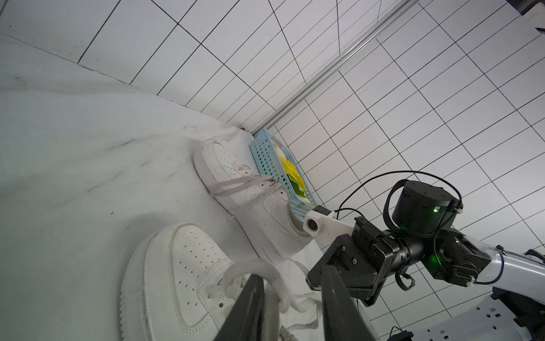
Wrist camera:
Question: Out of the spot at <490, 47> and the spot at <135, 268>, which one is the farther away?
Answer: the spot at <490, 47>

Question: the depth at the spot at <362, 201>?
Answer: 71.5 cm

Question: What's the z-distance of the spot at <340, 258> from the camera?
Answer: 23.6 cm

Question: Estimate depth: the spot at <257, 271>.
Answer: 8.9 cm

Question: What's the camera depth reading for the spot at <181, 289>?
Answer: 17.3 cm

Question: Where along the depth axis is the spot at <379, 283>, counting from the camera?
Answer: 22.3 cm

Question: Next, the distance between the spot at <379, 283> and the spot at <181, 289>.
Answer: 21.1 cm

